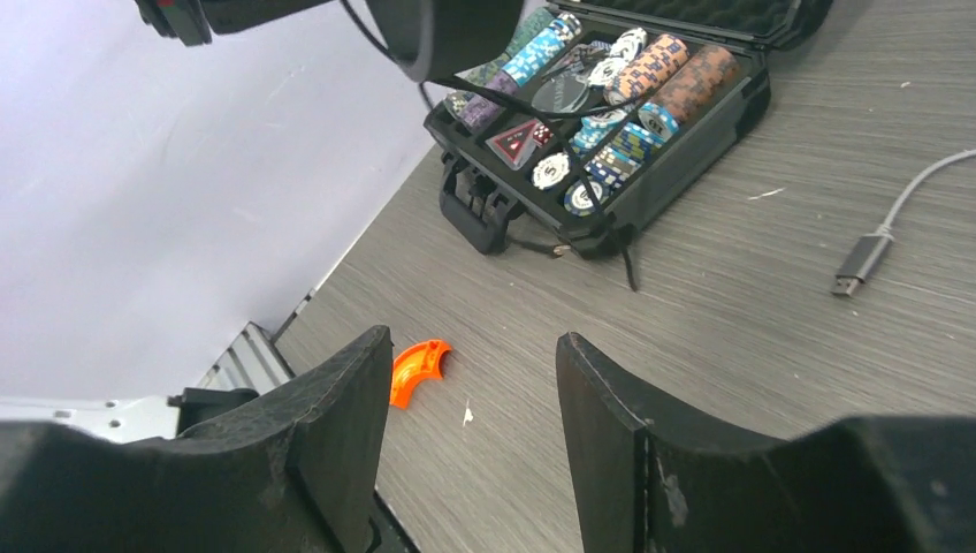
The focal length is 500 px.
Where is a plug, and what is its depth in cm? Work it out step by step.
Position in the image: (869, 252)
Edge pixels: (839, 295), (881, 233)
Apparent size = √((881 − 839)² + (295 − 233)²) = 75 px
Physical size ≈ 4.7 cm
Depth = focal length × physical size ÷ apparent size = 500 × 4.7 ÷ 75 = 31.3 cm
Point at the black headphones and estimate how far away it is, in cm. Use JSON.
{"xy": [445, 35], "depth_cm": 12.3}
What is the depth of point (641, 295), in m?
0.390
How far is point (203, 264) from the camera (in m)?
0.631
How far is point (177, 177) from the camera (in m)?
0.579
